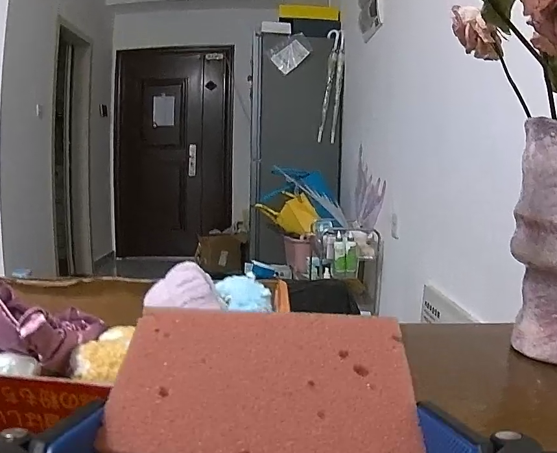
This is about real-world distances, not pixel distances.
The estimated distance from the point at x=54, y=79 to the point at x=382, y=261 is 2.68 m.
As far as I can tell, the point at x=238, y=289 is 0.38 m from the camera.
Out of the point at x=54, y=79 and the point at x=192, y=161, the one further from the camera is the point at x=192, y=161.
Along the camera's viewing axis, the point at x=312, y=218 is 2.60 m out.
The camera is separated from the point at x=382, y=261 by 1.96 m.
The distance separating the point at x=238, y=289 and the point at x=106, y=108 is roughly 4.48 m.
